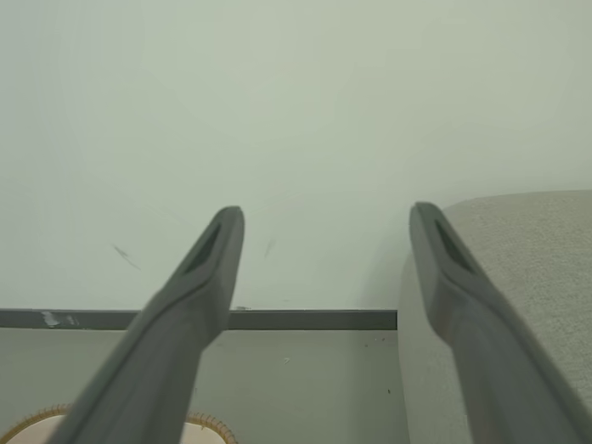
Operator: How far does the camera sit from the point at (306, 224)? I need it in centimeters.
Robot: Measured from the camera, the point at (306, 224) is 65.8 centimeters away.
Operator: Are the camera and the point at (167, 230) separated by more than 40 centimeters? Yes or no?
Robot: yes
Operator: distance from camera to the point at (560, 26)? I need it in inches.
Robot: The range from the camera to the point at (560, 26) is 18.4 inches.
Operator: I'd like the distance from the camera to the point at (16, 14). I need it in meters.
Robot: Looking through the camera, the point at (16, 14) is about 0.534 meters away.
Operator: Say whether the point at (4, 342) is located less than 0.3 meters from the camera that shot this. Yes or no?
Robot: no
